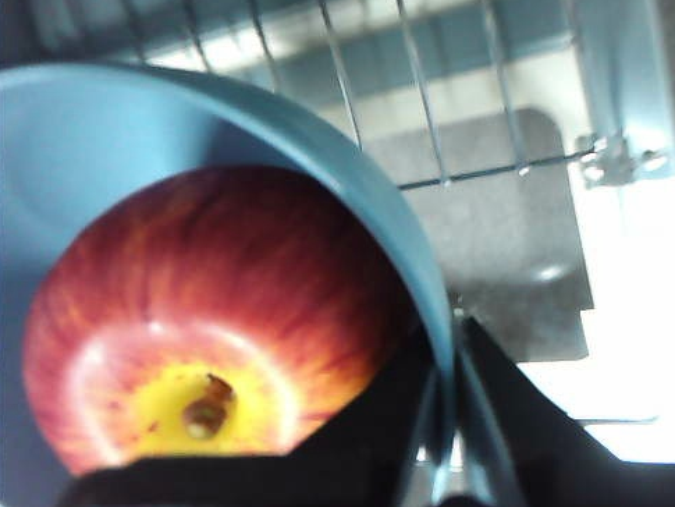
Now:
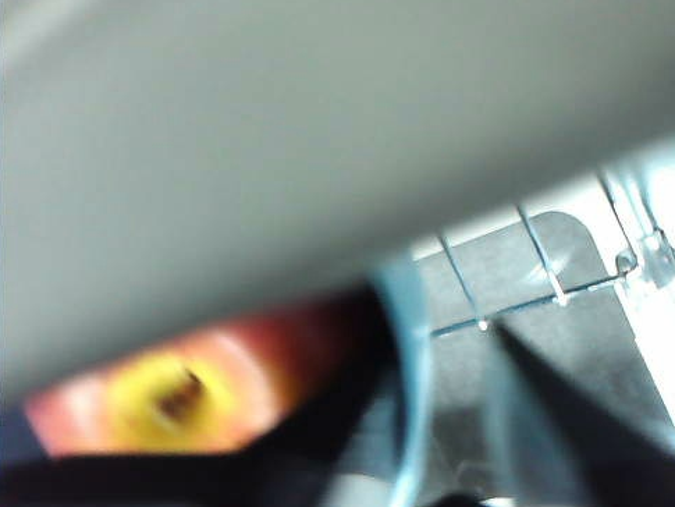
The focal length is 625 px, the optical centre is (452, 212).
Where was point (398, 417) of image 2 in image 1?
on the gripper
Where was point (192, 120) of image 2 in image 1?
out of view
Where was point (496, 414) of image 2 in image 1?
on the gripper
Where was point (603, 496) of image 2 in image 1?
on the gripper
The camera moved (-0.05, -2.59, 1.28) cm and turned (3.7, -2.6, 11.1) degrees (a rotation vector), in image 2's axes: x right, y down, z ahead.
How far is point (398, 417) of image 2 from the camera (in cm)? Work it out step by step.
Match in image 1: it moves with the camera, so can't triangulate
Depth by eye ~ 11.5 cm
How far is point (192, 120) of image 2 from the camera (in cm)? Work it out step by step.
Match in image 1: out of view, so can't triangulate
Depth by eye ~ 8.5 cm
